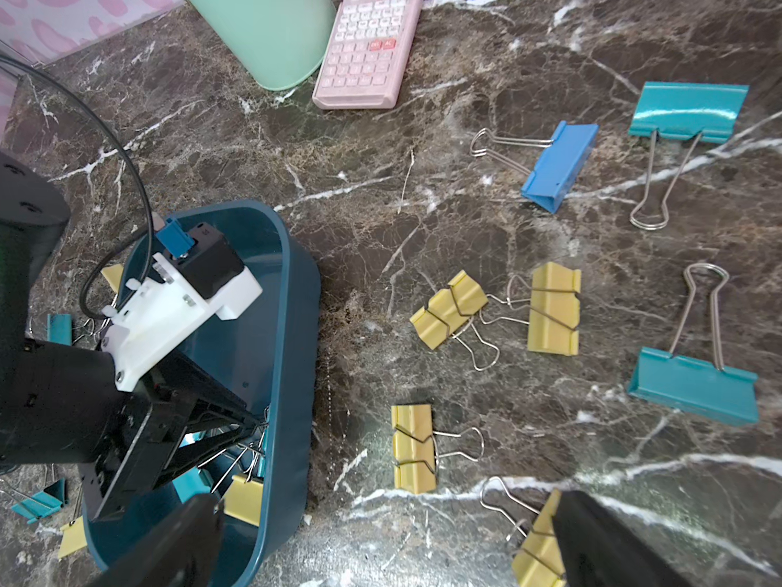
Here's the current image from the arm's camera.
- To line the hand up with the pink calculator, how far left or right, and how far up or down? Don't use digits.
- Left: two centimetres, then up: twelve centimetres.
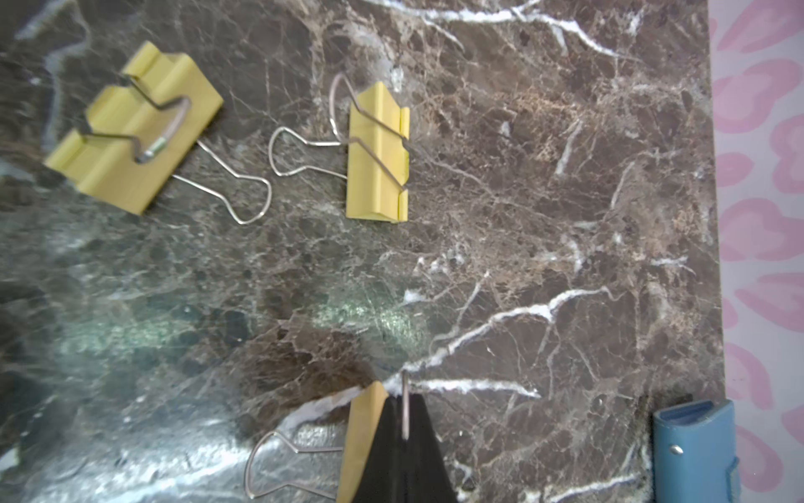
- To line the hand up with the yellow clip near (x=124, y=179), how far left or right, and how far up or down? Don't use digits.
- Left: nine centimetres, then up: seven centimetres.
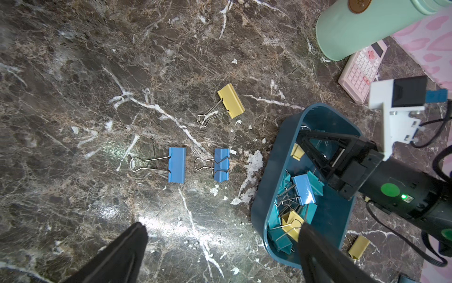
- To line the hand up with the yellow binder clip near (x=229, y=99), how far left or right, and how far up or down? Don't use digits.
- Right: two centimetres, then up: three centimetres.
